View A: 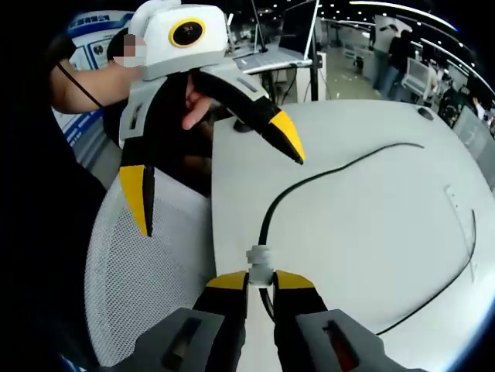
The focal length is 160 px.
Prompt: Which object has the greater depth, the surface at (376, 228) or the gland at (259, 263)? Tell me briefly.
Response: The surface at (376, 228) is further.

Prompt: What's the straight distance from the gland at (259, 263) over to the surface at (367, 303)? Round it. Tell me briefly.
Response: I get 20 cm.

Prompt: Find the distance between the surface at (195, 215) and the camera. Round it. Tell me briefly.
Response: 30 cm or so.

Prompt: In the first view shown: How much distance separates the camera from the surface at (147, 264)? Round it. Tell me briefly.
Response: The surface at (147, 264) sits about 19 cm away.

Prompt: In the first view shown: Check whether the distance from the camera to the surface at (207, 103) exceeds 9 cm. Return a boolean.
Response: true

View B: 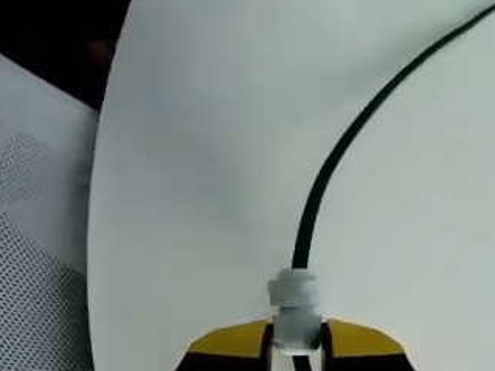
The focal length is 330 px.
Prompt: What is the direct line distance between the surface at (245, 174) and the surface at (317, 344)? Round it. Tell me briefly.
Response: roughly 11 cm

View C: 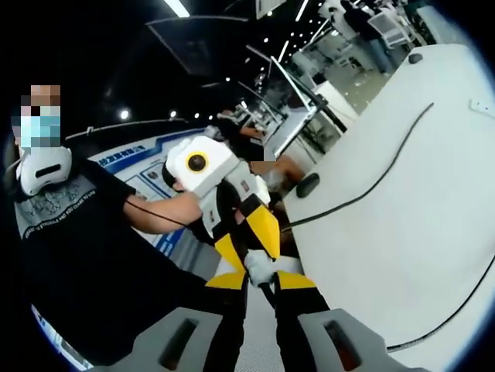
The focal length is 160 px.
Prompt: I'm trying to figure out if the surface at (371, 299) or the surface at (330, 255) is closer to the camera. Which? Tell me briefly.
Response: The surface at (371, 299) is in front.

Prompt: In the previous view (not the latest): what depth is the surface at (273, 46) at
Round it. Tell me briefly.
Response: Maybe 24 cm.

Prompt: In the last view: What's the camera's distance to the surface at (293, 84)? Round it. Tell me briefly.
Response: About 45 cm from the camera.

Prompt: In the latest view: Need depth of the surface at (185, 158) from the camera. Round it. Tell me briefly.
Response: Somewhere near 17 cm.

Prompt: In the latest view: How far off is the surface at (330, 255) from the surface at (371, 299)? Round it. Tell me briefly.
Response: Roughly 14 cm in a straight line.

